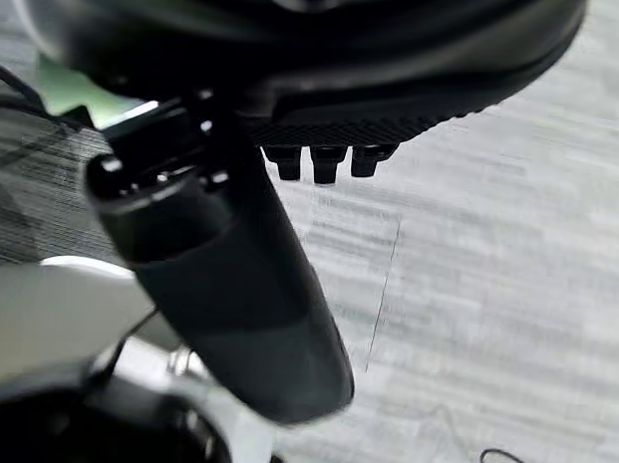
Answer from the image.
From where the picture was taken, the surface at (331, 250) is about 624 millimeters away.
From where the picture was taken, the surface at (553, 168) is about 659 millimeters away.
From where the picture was taken, the surface at (365, 432) is about 546 millimeters away.
From where the picture was taken, the surface at (503, 218) is about 637 millimeters away.
